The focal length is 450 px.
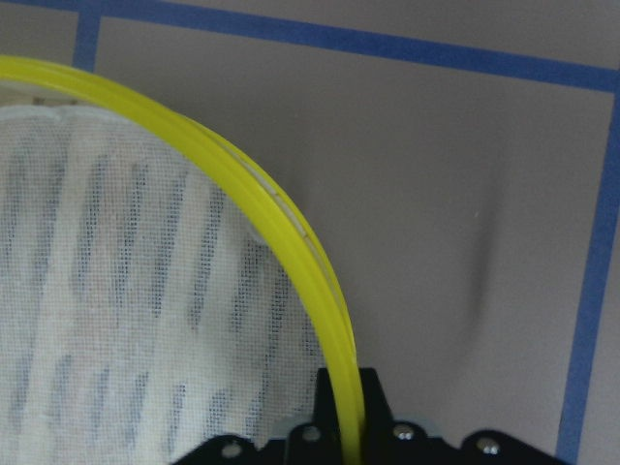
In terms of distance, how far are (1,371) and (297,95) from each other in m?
0.155

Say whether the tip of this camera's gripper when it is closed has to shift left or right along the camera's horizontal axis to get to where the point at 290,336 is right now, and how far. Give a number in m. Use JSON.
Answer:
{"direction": "left", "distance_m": 0.020}

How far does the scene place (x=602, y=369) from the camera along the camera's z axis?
190mm

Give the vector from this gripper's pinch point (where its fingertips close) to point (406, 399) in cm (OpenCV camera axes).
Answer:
(2.8, 1.3, 3.4)

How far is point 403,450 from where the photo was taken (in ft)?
0.346

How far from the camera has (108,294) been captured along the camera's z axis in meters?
0.162

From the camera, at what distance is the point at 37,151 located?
0.514 feet

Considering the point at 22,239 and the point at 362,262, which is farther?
the point at 362,262

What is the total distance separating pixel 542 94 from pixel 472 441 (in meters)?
0.147

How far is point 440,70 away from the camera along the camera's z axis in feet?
0.621

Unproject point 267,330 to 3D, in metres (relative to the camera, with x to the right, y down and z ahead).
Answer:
(-0.017, 0.036, 0.161)

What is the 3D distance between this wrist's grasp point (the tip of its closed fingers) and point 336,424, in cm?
3.9

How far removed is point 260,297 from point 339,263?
0.149ft

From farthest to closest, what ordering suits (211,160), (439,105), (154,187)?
1. (439,105)
2. (154,187)
3. (211,160)

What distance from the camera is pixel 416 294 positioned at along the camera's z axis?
0.192m

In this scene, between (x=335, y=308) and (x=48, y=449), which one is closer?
(x=335, y=308)

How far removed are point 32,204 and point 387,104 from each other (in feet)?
0.467

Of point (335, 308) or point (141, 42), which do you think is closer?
point (335, 308)

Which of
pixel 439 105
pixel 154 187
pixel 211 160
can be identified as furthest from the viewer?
pixel 439 105

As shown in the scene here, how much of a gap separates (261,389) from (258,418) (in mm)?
11

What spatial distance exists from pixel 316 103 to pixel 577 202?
11.9 cm

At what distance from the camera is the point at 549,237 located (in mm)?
190

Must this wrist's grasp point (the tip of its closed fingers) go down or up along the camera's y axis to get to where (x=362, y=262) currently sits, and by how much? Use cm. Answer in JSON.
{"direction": "up", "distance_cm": 4.6}

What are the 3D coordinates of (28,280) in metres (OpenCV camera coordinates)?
(-0.103, 0.018, 0.160)

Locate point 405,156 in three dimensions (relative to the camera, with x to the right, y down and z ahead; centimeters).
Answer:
(3.8, -3.1, 19.1)

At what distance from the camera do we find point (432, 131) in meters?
0.190

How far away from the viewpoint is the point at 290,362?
0.525 feet
